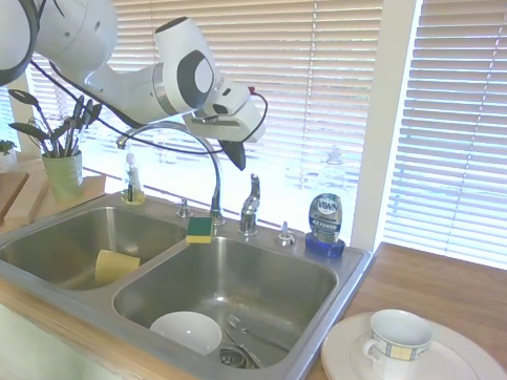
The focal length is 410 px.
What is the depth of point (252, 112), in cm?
77.9
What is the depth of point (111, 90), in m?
0.68
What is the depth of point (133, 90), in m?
0.71
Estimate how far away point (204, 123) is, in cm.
87.4
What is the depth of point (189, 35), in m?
0.70
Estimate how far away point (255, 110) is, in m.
0.78
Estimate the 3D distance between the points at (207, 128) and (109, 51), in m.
0.37
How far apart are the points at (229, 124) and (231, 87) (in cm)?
7.1
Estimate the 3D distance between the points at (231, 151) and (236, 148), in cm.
2.1
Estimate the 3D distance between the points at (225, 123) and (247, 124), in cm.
6.5
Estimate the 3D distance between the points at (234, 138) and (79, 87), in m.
0.33
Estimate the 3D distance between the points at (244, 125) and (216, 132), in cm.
10.2
